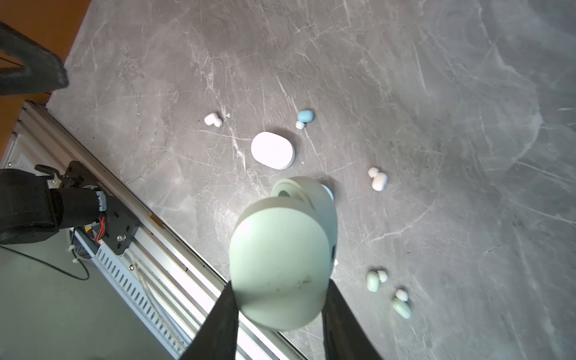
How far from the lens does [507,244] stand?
0.22 m

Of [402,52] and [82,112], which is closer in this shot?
[402,52]

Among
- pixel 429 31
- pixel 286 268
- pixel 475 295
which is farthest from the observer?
pixel 429 31

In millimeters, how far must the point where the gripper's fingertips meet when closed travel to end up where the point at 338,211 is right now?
185

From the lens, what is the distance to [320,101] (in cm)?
27.7

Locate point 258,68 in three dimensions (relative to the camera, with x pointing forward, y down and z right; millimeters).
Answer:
(303, -150, -35)

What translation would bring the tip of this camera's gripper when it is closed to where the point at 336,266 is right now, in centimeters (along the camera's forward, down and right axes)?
(16.9, 6.0, 7.1)

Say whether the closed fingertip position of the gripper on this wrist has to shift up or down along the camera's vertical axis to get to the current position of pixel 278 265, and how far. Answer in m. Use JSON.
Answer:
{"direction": "up", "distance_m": 0.019}

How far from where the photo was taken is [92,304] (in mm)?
375

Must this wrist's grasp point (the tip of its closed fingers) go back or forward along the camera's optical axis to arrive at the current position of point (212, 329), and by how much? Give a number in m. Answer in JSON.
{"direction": "back", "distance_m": 0.028}

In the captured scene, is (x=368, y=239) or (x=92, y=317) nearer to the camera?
(x=368, y=239)

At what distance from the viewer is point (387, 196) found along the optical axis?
250 millimetres

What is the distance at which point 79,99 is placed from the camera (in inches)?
16.03

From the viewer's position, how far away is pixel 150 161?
352mm

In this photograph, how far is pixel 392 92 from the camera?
0.830 ft

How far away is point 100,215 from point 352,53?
18.94 inches

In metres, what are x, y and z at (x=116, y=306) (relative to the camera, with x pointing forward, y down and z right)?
(0.359, 0.218, -0.294)

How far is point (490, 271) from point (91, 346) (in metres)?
0.63

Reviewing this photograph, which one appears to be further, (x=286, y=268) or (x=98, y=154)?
(x=98, y=154)

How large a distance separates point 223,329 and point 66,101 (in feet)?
1.91

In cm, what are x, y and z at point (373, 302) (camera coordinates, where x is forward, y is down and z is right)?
(25.1, 14.7, 11.4)

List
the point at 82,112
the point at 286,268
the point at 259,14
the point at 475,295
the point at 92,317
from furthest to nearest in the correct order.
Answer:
1. the point at 82,112
2. the point at 92,317
3. the point at 259,14
4. the point at 475,295
5. the point at 286,268

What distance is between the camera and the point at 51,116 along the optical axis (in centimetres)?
43.0

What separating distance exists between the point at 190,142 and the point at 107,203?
0.641ft

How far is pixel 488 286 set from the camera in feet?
0.72

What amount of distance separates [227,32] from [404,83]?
26.8 centimetres

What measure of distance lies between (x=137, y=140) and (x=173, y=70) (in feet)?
0.43
